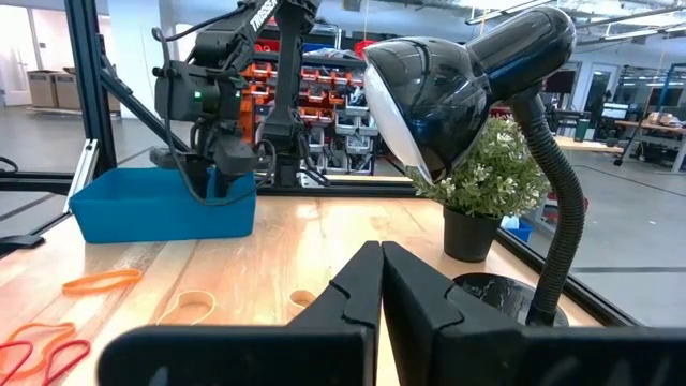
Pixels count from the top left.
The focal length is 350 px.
TCP correction for the lamp near x=436, y=80 (meters; positive means right and up):
0.058, 0.044
the lamp near x=436, y=80 depth along approach from the gripper tips (meters):
0.180
